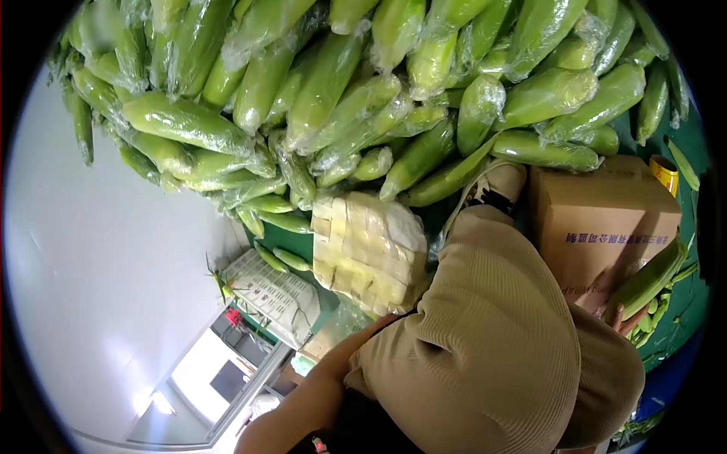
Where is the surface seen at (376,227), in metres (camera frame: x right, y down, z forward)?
(0.034, 0.002, 0.511)

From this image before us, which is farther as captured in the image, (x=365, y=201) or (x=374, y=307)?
(x=374, y=307)

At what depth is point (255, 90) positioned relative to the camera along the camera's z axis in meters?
0.235

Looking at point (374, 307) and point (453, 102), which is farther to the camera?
point (374, 307)

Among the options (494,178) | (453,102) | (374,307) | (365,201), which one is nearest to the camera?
(453,102)

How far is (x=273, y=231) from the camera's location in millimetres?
1090

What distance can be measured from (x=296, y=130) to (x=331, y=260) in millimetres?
398

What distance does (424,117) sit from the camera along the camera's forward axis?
0.332 m

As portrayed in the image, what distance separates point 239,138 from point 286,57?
0.135 meters

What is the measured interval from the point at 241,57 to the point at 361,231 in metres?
0.432

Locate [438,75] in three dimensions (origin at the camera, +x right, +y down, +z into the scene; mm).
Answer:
(92, -181, 223)

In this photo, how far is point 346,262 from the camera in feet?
1.948

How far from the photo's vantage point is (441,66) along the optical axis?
21.2 centimetres

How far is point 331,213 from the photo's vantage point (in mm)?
559

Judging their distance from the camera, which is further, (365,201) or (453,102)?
(365,201)

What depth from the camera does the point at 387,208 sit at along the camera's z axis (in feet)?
1.570

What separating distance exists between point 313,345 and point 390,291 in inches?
20.03

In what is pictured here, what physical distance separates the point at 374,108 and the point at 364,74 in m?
0.058

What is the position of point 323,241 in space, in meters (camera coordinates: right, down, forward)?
(-0.097, 0.037, 0.603)

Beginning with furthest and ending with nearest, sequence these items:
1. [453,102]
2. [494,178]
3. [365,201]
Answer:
1. [365,201]
2. [494,178]
3. [453,102]

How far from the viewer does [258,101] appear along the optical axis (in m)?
0.254

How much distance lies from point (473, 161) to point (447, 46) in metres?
0.209

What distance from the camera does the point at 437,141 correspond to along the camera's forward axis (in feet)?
1.211
